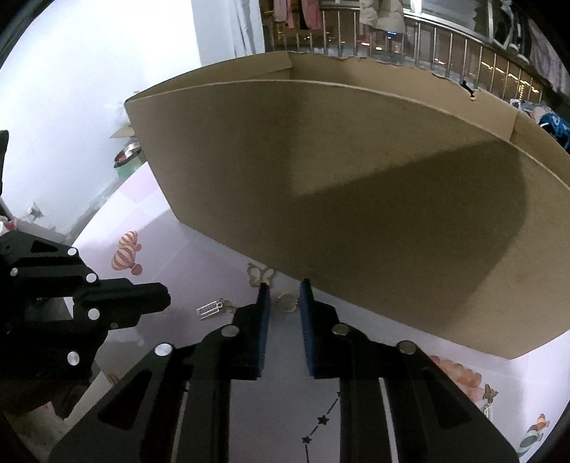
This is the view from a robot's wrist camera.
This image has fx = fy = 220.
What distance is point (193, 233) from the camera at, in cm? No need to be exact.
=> 18 centimetres
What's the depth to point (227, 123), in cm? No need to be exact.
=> 7 centimetres
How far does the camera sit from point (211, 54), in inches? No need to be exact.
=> 34 inches
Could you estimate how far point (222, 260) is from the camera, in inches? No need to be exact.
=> 6 inches
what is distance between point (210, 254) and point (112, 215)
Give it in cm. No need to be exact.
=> 17 centimetres
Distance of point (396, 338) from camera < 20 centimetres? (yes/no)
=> yes
